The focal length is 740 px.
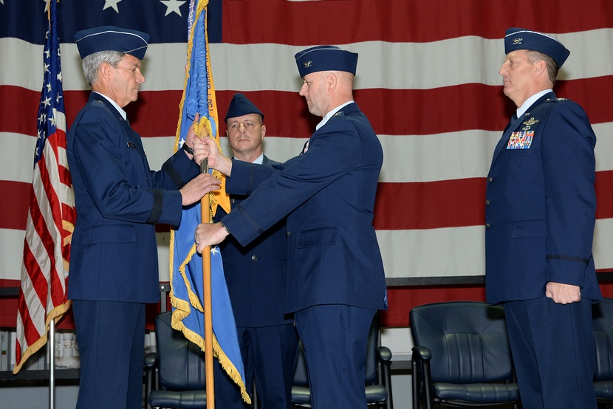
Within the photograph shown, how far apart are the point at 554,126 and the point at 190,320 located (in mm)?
1856

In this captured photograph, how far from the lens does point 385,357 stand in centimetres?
412

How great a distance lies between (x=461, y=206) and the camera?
16.5 ft

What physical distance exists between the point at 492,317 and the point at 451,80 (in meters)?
1.67

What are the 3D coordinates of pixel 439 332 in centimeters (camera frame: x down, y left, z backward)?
(78, -81, -449)

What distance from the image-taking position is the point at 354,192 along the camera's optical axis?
3.02 metres

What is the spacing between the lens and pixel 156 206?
3.01m

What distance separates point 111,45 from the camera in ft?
10.2

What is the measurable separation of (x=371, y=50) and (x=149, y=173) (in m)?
2.38

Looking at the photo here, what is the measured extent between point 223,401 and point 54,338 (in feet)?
4.00

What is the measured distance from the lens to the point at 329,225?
298cm

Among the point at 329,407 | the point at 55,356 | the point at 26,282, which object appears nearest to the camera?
the point at 329,407

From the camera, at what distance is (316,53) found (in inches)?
125

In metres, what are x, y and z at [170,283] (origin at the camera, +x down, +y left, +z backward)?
(0.37, 0.63, -3.44)

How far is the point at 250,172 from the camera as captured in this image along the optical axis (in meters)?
3.47

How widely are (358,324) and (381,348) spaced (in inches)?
53.1

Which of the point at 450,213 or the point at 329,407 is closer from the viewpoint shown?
the point at 329,407

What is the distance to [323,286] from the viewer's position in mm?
2889

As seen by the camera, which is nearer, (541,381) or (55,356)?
(541,381)

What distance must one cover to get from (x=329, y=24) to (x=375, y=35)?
1.10 feet

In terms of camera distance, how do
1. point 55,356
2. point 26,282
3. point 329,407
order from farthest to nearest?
point 55,356 > point 26,282 > point 329,407

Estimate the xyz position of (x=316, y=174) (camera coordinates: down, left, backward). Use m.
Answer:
(-0.12, -0.04, -2.95)

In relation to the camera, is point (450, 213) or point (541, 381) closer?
point (541, 381)
